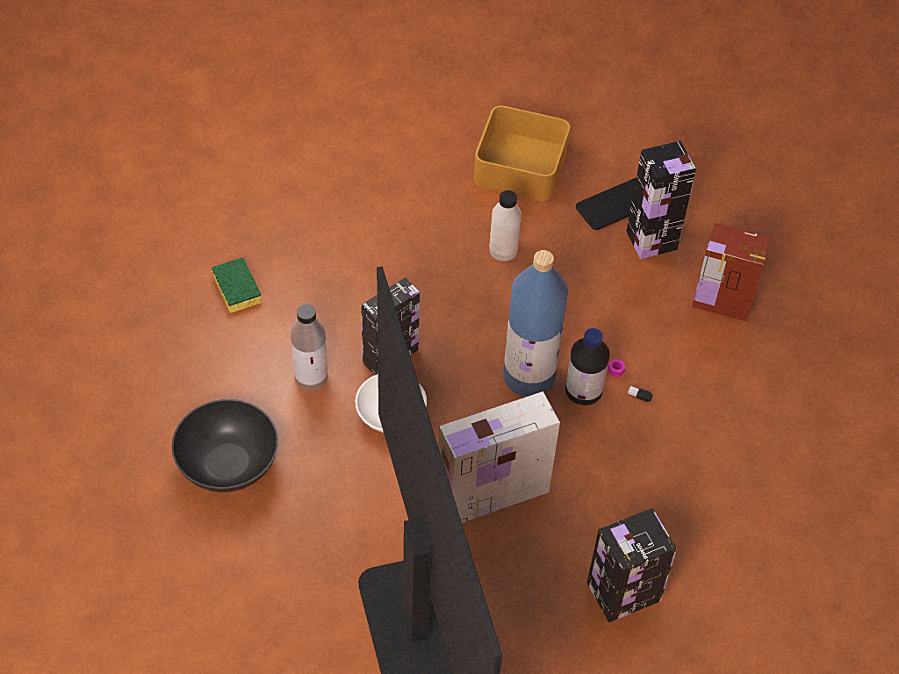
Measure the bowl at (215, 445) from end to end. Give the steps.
Actual span ≈ 16.7 cm
Endpoints: (171, 445), (277, 445)
Apparent span = 277 - 171 = 106 px
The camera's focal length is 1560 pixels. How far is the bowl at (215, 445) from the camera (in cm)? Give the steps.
Distance from the camera = focal length · actual span / apparent span = 1560 · 16.7 / 106 = 245.8 cm
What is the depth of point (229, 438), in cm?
251.1
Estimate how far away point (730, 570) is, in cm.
240.3
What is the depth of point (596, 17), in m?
3.136
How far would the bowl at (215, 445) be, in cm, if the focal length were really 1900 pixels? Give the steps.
Distance from the camera = focal length · actual span / apparent span = 1900 · 16.7 / 106 = 299.3 cm
